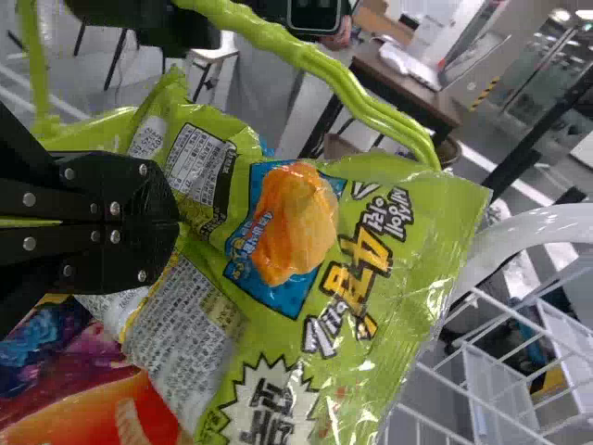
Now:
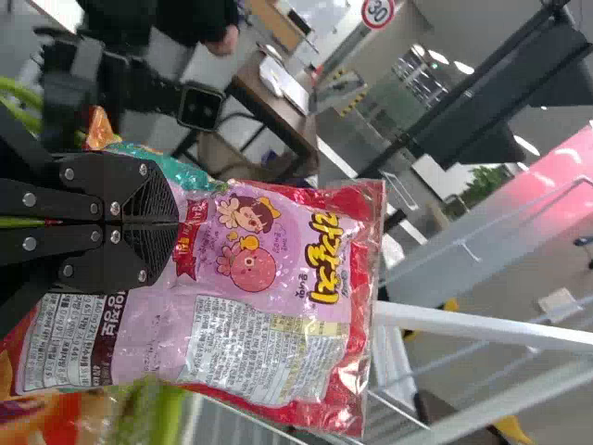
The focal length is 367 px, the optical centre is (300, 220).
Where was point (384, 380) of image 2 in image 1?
[587, 409]
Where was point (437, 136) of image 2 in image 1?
out of view
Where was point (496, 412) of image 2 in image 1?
out of view
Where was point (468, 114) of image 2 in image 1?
out of view
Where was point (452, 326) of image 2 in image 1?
out of view
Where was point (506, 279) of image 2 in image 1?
out of view
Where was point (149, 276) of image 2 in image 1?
on the gripper
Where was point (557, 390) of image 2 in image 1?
out of view
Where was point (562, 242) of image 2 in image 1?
out of view
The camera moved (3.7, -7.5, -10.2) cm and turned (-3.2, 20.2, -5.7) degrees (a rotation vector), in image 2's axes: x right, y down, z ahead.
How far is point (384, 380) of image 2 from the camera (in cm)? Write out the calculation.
In image 1: (587, 409)
Lens distortion: small
Corrected for the turn = (587, 409) rotated by (3.2, -20.2, 5.7) degrees = (400, 372)
Disparity in x = 400 - 384 = 16 px
Pixels from centre = 400 - 300 = 100 px
Depth = (focal length × move right - pixels from centre × move ahead) / disparity = (367 × 3.7 - 100 × (-10.2)) / 16 = (1357.9 - (-1020)) / 16 = 2377.9 / 16 = 148.6 cm
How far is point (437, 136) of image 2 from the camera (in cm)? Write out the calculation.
In image 1: out of view, so can't triangulate
Estimated depth ≈ 166.2 cm
